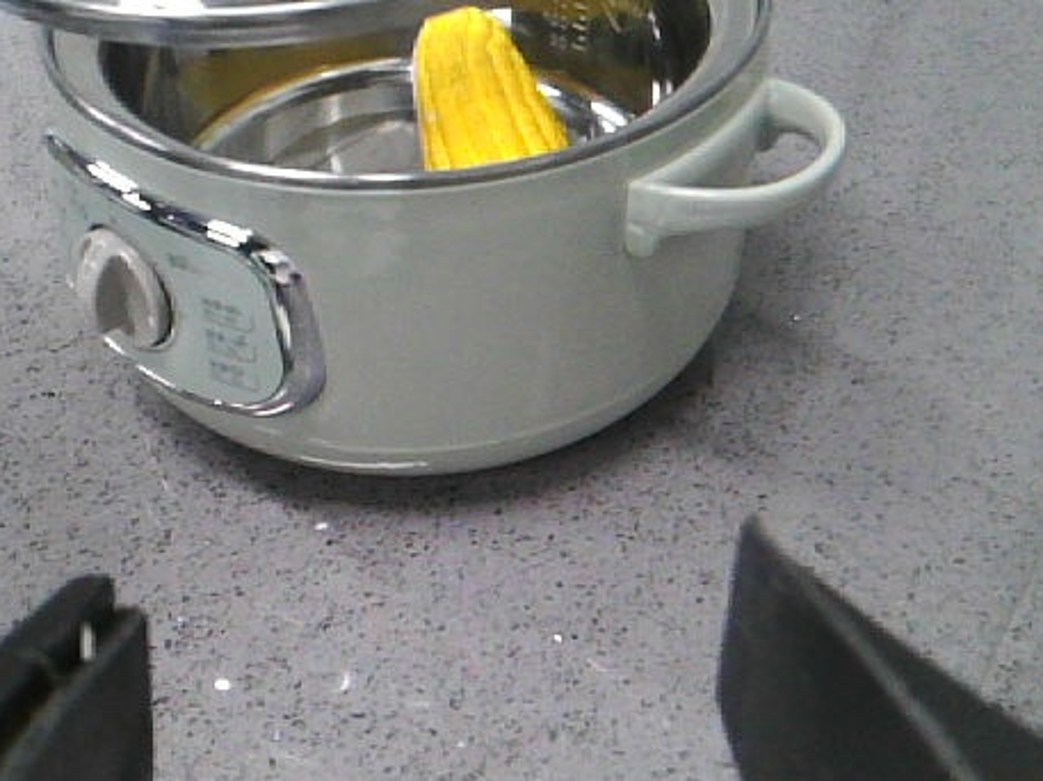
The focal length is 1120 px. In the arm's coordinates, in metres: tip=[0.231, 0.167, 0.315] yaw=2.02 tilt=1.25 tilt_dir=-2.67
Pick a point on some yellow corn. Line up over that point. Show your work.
Yellow corn: pixel (482, 92)
Spot straight below the gripper: below the image
Offset right in the image: about 0.018 m
Offset up in the image: about 0.293 m
Image right, in the arm's axes = (cos(yaw), sin(yaw)) = (cos(2.02), sin(2.02)) = (-0.434, 0.901)
Image up, in the arm's axes = (-sin(yaw), cos(yaw)) = (-0.901, -0.434)
Move = offset right * image right + offset up * image up = 0.018 * (-0.434, 0.901) + 0.293 * (-0.901, -0.434) = (-0.272, -0.111) m
Target = tip + move = (0.231, 0.167) + (-0.272, -0.111) = (-0.041, 0.056) m
Length of the move = sqrt((-0.272)^2 + (-0.111)^2) = 0.294 m
Lined up to begin with (within 0.02 m)? 0.294 >= 0.02, so no
